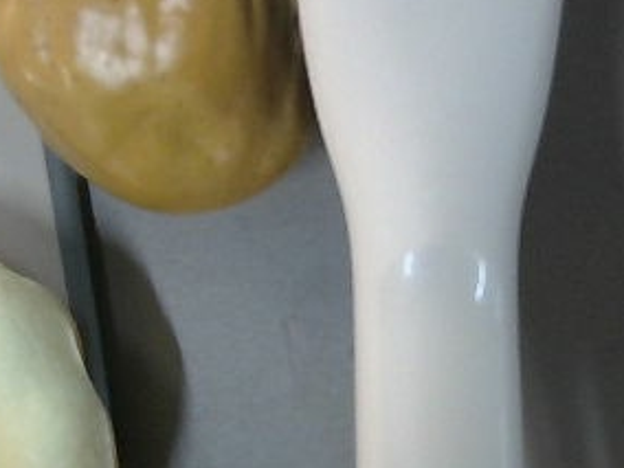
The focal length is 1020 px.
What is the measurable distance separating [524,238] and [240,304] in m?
0.06

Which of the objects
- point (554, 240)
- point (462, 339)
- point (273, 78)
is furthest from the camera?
point (554, 240)

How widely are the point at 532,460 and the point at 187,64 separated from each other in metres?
0.11

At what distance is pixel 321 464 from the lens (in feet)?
0.72

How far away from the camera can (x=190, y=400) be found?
22.2 cm

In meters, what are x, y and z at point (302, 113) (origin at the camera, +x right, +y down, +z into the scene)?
(-0.001, -0.019, 0.164)

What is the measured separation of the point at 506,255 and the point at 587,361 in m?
0.08

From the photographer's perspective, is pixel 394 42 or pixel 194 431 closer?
pixel 394 42

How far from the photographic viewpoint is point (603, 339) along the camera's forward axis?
0.680ft

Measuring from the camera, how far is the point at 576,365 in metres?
0.21

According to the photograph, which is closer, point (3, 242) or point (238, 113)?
point (238, 113)

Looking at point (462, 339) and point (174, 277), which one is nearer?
point (462, 339)

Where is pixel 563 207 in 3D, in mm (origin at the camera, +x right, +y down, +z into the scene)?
(51, -5, 205)

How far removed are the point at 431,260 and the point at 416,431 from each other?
0.02 metres

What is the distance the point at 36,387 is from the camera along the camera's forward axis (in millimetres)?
200

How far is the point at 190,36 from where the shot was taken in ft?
0.50

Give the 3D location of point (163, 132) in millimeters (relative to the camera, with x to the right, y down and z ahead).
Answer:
(-23, -16, 164)

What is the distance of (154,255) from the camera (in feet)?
0.72

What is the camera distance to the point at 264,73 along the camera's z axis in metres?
0.16

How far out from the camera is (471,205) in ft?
0.46

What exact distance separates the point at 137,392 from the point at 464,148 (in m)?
0.11

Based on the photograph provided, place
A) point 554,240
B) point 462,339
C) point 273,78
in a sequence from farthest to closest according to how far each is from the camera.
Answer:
point 554,240, point 273,78, point 462,339

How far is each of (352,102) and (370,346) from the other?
0.03m
